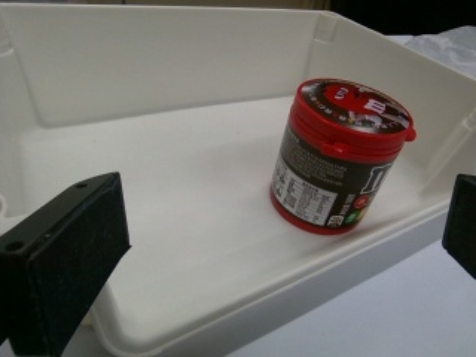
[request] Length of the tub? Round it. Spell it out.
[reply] nine centimetres
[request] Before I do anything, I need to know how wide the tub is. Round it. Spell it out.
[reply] six centimetres
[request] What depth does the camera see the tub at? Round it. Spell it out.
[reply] sixteen centimetres
